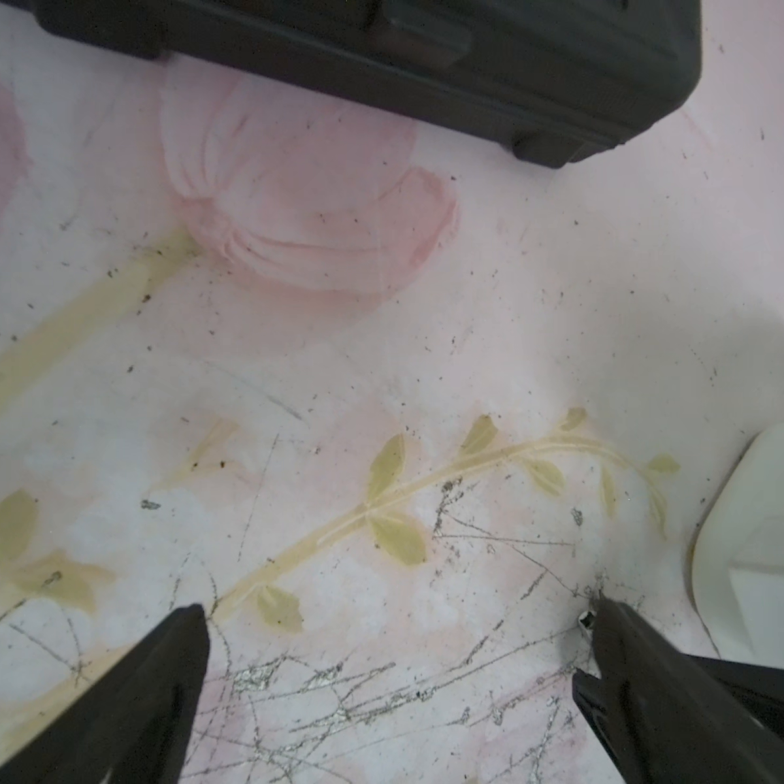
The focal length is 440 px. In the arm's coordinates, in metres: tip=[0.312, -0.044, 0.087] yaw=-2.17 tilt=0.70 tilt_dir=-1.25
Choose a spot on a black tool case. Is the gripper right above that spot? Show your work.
Black tool case: pixel (554, 77)
Spot straight below the gripper: (311, 547)
Offset right in the picture: about 0.064 m
Offset up in the picture: about 0.148 m
Picture right, in the arm's axes = (cos(yaw), sin(yaw)) = (cos(-2.17), sin(-2.17)) = (-0.564, -0.826)
Picture up, in the arm's axes = (-sin(yaw), cos(yaw)) = (0.826, -0.564)
Move = offset right * picture right + offset up * picture up = 0.064 * (-0.564, -0.826) + 0.148 * (0.826, -0.564) = (0.086, -0.136) m
New position = tip + move = (0.312, -0.044) + (0.086, -0.136) = (0.398, -0.180) m
Distance to move = sqrt(0.086^2 + (-0.136)^2) = 0.161 m
Lined up (within 0.02 m)? 0.161 >= 0.02, so no
